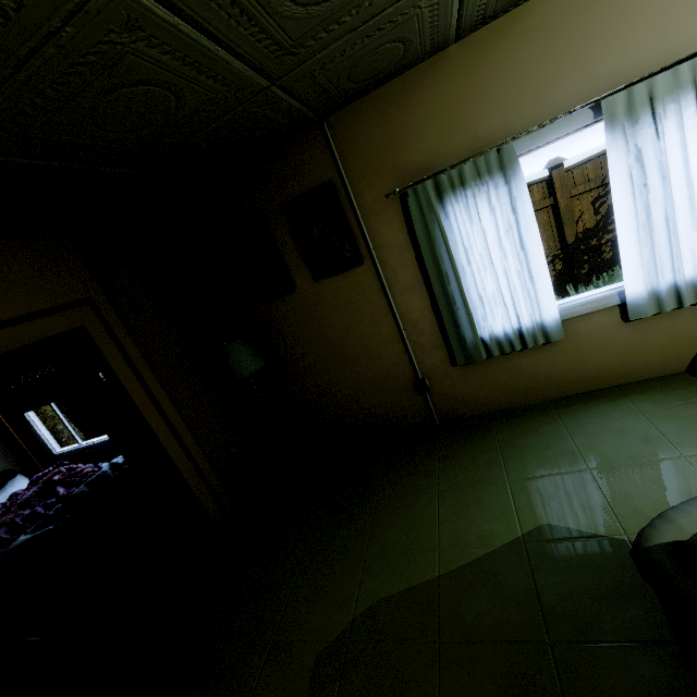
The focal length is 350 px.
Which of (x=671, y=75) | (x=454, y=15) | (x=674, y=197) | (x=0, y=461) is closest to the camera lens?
(x=454, y=15)

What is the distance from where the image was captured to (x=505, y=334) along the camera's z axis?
2.91 m

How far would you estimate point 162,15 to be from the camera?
3.73 feet

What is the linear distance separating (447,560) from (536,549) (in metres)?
0.50

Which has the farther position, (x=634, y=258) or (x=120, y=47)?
(x=634, y=258)

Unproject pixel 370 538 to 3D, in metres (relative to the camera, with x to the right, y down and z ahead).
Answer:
(0.16, 1.35, 2.47)

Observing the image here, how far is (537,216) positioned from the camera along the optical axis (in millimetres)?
6719

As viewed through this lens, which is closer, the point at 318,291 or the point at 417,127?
the point at 417,127

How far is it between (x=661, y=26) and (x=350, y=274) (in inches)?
96.3

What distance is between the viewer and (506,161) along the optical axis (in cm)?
245

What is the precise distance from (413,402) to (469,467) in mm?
858

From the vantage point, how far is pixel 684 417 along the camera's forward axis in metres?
2.35

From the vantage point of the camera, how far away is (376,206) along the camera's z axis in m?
2.80

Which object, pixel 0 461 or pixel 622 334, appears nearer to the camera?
pixel 622 334

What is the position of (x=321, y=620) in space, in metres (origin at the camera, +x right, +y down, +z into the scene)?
(-0.16, 1.61, 2.06)

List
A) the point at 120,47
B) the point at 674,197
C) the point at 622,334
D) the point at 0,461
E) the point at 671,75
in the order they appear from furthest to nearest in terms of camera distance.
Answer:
the point at 0,461
the point at 622,334
the point at 674,197
the point at 671,75
the point at 120,47

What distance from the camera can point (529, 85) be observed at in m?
2.30

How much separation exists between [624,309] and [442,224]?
154 centimetres

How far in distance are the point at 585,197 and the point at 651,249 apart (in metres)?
5.03

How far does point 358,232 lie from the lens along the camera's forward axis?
115 inches

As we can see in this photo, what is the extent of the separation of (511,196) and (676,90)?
1.03m

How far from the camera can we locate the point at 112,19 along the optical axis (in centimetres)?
107

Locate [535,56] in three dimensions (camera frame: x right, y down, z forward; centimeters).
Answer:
(120, -188, 224)
